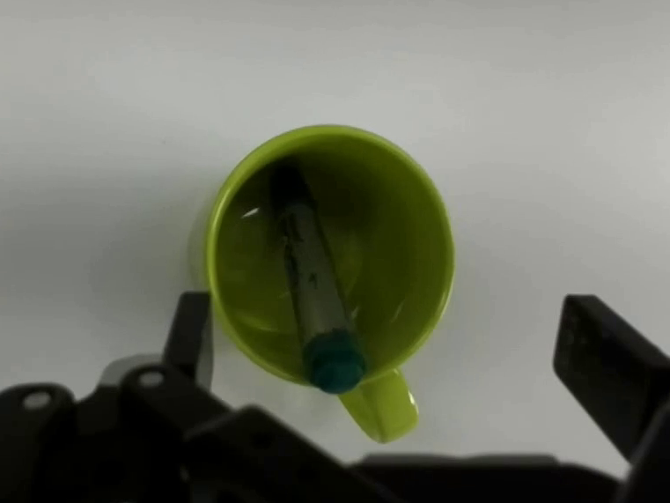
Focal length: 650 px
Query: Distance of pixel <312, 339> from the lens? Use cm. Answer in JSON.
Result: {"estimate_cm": 20.3}
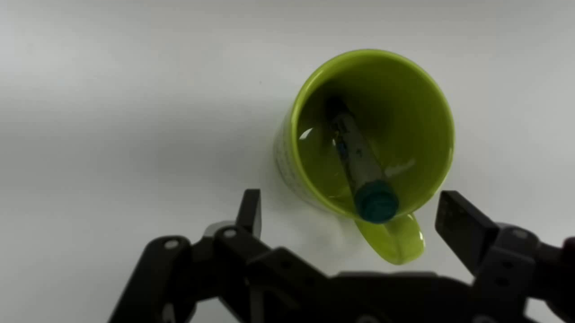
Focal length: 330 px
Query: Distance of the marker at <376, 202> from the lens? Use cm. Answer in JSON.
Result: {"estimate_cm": 14.8}
